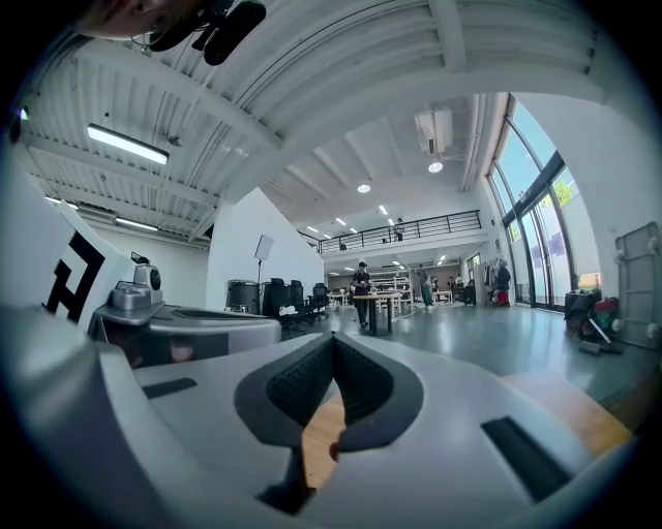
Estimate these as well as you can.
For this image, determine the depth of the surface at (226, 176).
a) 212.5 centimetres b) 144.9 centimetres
a
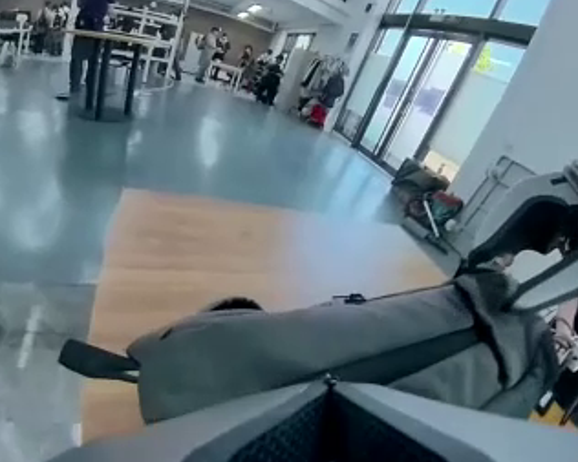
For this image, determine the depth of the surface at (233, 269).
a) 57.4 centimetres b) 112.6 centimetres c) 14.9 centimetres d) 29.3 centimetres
a
